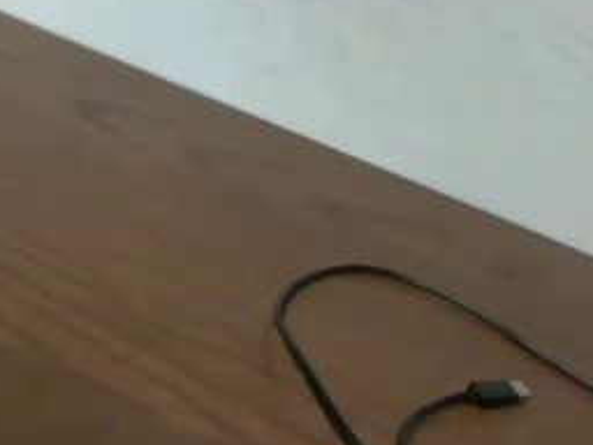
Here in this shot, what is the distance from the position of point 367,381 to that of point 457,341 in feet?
0.26

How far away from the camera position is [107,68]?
0.65 metres

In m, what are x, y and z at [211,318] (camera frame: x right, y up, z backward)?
(-0.043, -0.050, -0.395)

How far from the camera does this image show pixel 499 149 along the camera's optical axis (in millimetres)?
592

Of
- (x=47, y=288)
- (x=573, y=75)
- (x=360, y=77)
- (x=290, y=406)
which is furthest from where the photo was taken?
(x=360, y=77)

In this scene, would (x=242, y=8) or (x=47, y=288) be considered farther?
(x=242, y=8)

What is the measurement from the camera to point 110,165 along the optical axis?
20.00 inches

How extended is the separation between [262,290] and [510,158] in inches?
10.45

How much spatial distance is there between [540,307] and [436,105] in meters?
0.19

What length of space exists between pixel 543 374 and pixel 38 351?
0.27m

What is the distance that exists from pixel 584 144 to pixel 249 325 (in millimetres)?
322

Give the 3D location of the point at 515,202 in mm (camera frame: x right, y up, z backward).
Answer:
(180, 16, -604)

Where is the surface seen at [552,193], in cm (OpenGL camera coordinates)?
(20.7, 2.3, -59.0)

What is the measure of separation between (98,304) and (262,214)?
0.15m

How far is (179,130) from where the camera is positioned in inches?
22.89

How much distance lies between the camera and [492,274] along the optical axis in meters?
0.51

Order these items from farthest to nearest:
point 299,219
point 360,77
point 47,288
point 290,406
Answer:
point 360,77 > point 299,219 > point 47,288 > point 290,406

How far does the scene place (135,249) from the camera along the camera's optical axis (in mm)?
433

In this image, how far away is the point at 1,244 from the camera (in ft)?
1.34

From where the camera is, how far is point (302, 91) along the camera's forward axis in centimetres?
62.9

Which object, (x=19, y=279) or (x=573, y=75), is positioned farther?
(x=573, y=75)

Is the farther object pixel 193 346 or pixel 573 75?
pixel 573 75

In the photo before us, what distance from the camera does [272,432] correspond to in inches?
13.20
